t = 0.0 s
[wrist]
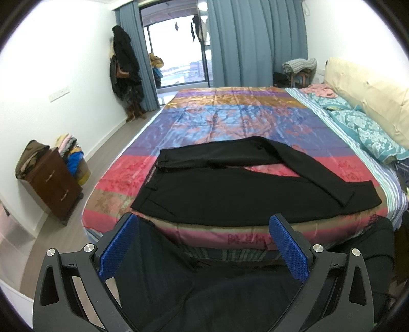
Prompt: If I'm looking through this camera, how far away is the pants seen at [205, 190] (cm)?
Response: 44 centimetres

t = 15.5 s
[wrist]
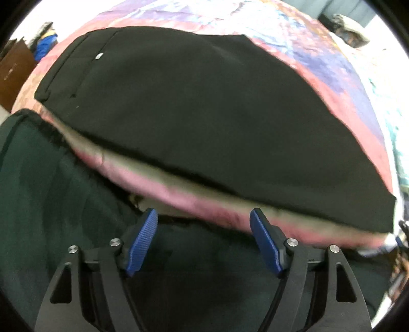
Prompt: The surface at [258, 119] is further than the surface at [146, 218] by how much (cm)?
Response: 7 centimetres

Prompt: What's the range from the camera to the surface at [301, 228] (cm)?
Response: 17 centimetres

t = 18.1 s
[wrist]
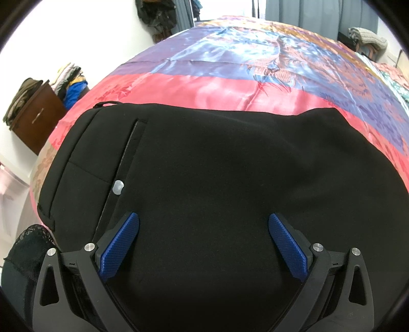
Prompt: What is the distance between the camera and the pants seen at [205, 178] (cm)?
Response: 10 centimetres

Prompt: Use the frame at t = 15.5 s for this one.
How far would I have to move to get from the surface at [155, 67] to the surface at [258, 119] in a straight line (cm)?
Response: 13 centimetres

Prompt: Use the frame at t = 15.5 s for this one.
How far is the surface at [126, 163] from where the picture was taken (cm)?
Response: 15 centimetres

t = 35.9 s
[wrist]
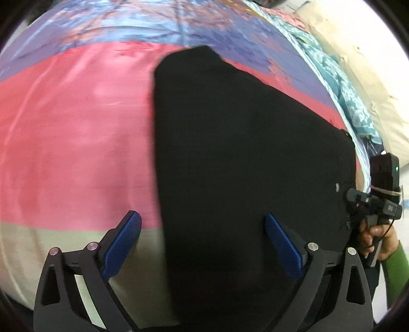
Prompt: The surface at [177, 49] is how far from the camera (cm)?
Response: 18 centimetres

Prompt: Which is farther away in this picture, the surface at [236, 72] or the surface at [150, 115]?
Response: the surface at [236, 72]

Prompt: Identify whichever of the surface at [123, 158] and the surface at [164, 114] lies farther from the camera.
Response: the surface at [164, 114]

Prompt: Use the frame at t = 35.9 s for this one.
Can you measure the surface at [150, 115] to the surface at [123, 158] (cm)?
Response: 5 centimetres

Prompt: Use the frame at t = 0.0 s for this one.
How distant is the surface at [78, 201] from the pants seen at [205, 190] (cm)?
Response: 151 centimetres

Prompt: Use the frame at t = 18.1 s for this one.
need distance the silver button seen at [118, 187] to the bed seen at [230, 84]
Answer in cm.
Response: 22 centimetres

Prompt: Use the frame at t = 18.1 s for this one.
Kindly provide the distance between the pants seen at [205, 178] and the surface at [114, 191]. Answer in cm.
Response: 7 centimetres

